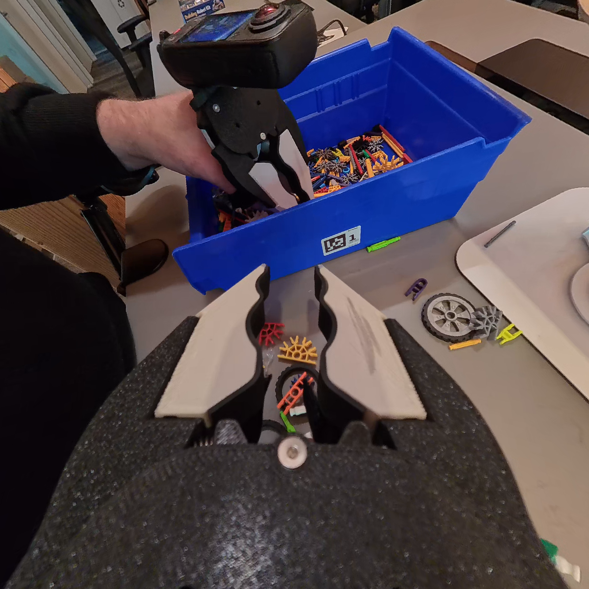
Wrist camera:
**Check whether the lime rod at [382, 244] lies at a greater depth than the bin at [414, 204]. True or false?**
True

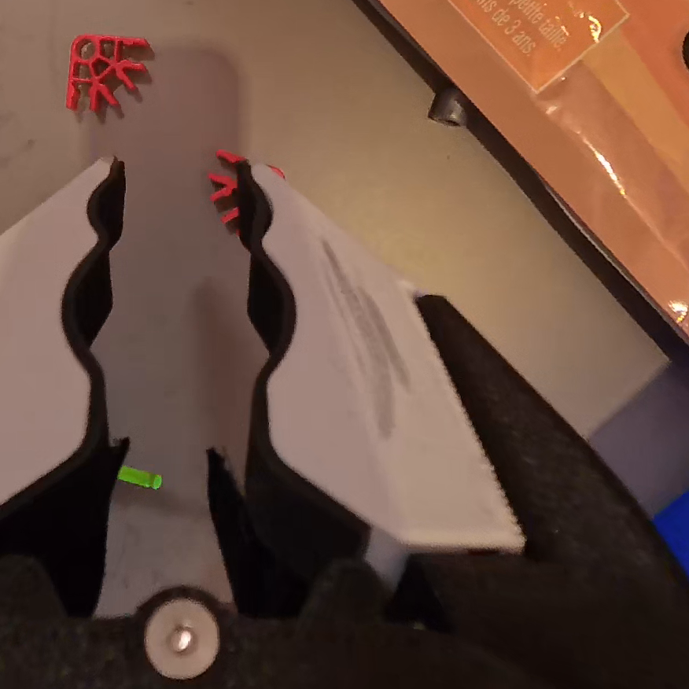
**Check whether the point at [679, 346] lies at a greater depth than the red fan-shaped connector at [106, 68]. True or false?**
True

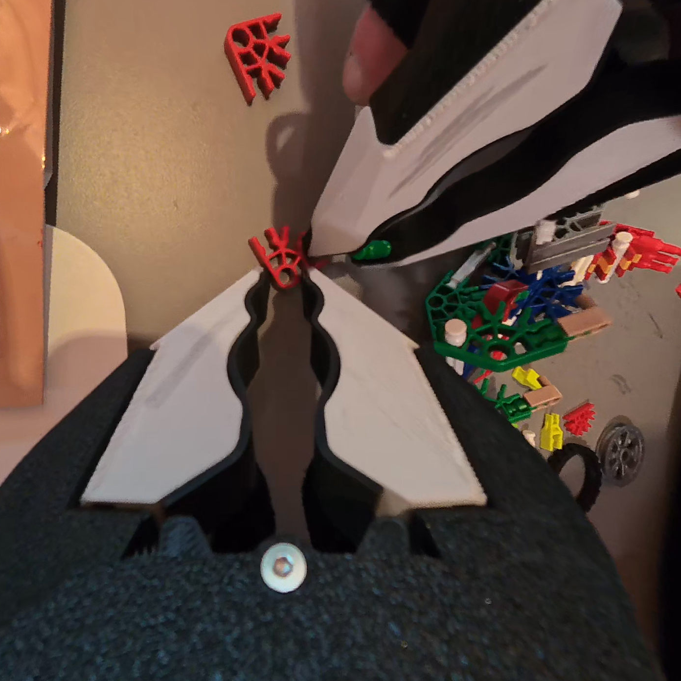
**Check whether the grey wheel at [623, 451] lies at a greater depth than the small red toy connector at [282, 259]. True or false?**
True

